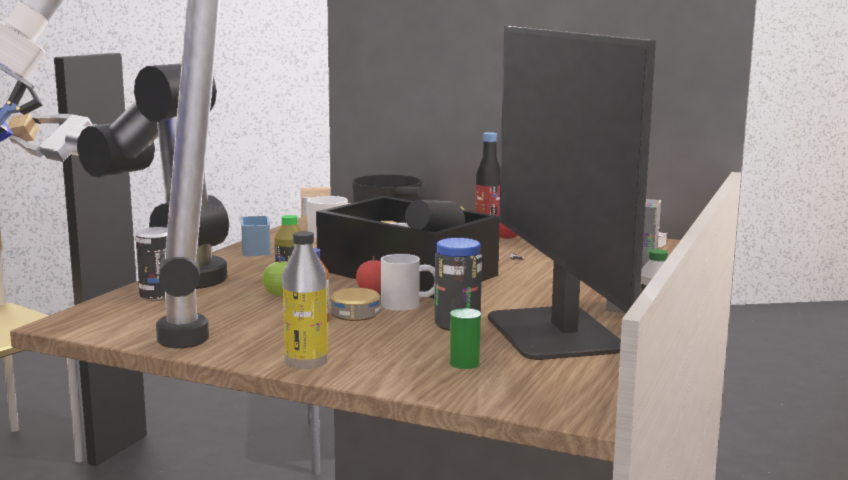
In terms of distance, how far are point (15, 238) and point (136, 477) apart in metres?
1.672

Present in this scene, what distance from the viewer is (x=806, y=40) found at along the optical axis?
459.0cm

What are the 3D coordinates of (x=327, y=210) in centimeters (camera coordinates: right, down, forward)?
(-19.0, -5.8, 193.1)

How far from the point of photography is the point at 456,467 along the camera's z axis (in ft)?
8.521

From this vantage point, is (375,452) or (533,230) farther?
(375,452)

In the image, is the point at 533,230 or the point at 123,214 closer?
the point at 533,230

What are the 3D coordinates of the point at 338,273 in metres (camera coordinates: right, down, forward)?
(-0.167, 0.066, 1.917)

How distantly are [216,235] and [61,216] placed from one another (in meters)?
2.722

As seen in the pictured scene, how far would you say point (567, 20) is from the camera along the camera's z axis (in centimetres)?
222.0

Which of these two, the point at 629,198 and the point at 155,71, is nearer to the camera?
the point at 629,198

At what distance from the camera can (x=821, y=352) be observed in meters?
4.217

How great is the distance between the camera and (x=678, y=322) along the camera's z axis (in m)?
1.467

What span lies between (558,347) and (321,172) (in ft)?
9.913

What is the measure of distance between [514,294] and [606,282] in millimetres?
446

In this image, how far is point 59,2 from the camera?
4.663 ft

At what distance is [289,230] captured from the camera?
6.008 ft

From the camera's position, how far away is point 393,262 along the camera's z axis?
1748mm
